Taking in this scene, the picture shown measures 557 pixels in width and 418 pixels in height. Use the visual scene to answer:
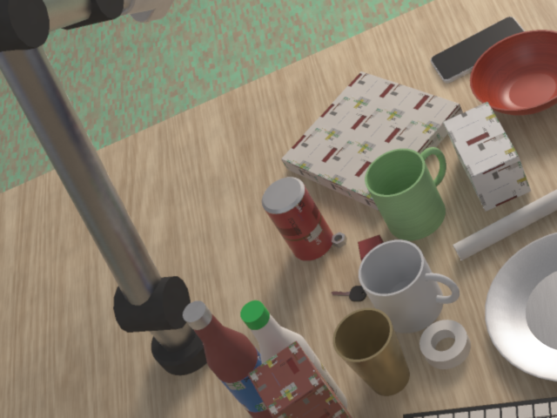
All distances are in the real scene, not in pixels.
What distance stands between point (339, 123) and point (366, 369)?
0.510 m

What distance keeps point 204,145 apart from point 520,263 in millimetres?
655

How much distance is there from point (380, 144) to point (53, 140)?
0.532 meters

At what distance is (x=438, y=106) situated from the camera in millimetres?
1543

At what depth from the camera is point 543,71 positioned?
60.21 inches

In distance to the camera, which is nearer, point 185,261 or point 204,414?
point 204,414

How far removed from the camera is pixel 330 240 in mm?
1476

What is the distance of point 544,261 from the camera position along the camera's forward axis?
130.4cm

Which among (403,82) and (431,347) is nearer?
(431,347)

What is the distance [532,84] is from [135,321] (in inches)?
27.09

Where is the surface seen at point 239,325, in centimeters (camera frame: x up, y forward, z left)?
(-16.8, 146.2, 5.6)

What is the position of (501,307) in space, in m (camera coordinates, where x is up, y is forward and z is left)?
(-0.125, 1.282, -0.284)

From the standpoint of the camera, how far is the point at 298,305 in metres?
1.440

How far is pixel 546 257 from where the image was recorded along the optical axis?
130.5 cm

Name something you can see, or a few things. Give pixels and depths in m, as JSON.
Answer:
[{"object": "mug", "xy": [412, 204], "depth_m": 1.375}, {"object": "bowl", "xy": [518, 73], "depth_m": 1.547}]

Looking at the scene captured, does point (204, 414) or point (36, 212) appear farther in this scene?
point (36, 212)

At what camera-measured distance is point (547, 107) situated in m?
1.445

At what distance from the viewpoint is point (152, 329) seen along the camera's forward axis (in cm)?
138.0
